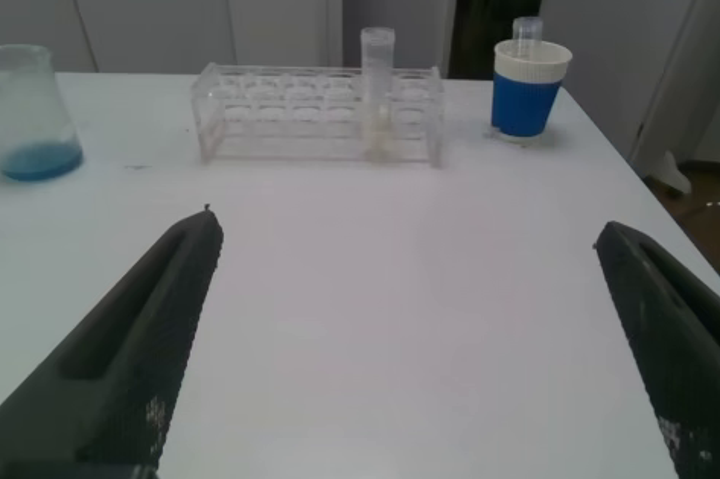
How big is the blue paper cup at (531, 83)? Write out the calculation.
Real size ≈ 9.8 cm
Edge pixels: (529, 138), (533, 43)
Size in pixels = √((533 − 529)² + (138 − 43)²) = 95 px
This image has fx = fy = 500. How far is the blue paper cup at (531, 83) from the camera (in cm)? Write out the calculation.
Distance from the camera = focal length × real size ÷ size in pixels = 500 × 9.8 ÷ 95 = 51.6 cm
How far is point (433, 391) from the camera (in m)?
0.291
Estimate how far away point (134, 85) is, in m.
0.652
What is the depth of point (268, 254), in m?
0.385
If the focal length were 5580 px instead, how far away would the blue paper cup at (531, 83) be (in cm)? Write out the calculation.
Distance from the camera = focal length × real size ÷ size in pixels = 5580 × 9.8 ÷ 95 = 575.6 cm
